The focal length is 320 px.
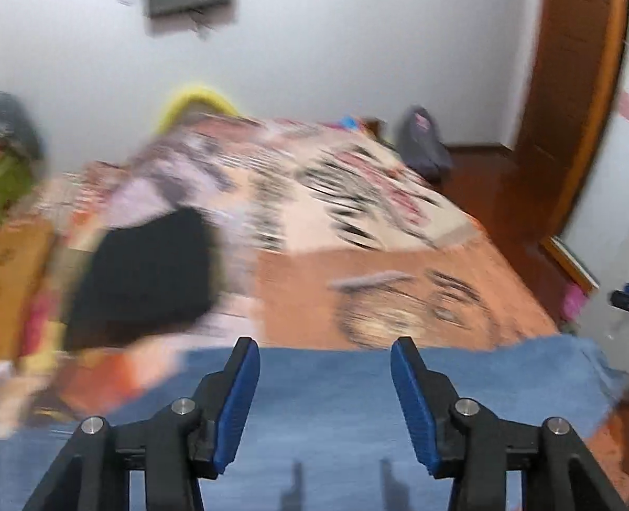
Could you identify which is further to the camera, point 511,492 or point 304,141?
point 304,141

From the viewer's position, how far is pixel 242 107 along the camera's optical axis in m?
1.472

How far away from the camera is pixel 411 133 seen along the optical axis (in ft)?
5.361

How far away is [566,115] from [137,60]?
7.836ft

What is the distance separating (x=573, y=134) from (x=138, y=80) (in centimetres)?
241.0

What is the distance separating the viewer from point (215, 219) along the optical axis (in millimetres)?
583

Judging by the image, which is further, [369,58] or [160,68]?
[369,58]

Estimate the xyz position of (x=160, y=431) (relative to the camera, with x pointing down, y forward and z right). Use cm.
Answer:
(4.2, 6.3, -3.8)

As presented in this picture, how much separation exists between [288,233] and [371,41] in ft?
4.823

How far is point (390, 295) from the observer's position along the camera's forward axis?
41.3 centimetres

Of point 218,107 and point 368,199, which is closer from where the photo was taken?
point 368,199

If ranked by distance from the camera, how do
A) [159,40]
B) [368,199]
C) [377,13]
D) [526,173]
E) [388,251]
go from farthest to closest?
[526,173], [377,13], [159,40], [368,199], [388,251]

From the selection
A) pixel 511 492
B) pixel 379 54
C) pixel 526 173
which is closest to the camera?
pixel 511 492

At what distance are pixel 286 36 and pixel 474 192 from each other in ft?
4.293

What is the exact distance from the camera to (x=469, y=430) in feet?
0.204

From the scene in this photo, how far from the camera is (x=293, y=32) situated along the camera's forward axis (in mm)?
1278

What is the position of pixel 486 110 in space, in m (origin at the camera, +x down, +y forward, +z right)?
(-1.026, 1.858, 1.191)

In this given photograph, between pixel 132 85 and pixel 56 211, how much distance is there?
32.31 inches

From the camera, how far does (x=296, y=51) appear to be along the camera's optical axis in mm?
1351

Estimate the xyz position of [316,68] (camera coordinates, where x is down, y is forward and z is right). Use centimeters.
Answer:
(-95.2, 143.9, 0.5)

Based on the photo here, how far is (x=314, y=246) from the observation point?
45.4 centimetres

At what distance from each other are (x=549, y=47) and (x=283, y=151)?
2.014 meters

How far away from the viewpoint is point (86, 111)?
3.852 feet
